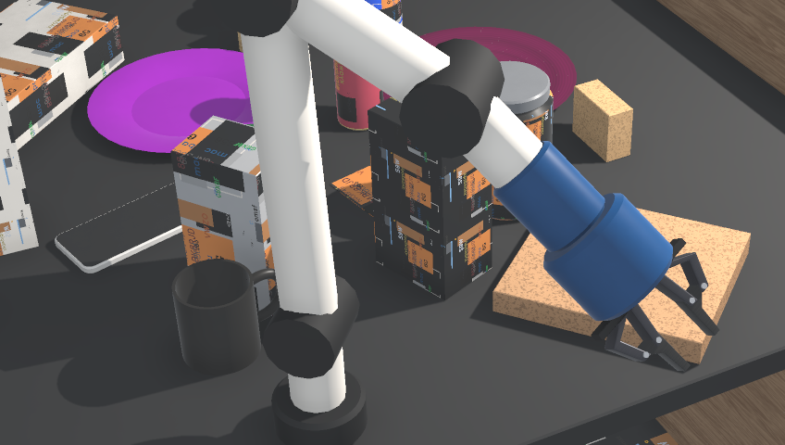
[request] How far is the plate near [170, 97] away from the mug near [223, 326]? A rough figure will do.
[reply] Approximately 0.5 meters
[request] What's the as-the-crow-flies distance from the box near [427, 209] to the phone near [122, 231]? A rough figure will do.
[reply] Approximately 0.3 meters
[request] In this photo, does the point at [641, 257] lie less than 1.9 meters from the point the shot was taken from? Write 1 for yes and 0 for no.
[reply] 1
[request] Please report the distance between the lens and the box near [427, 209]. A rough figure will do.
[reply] Approximately 1.4 meters
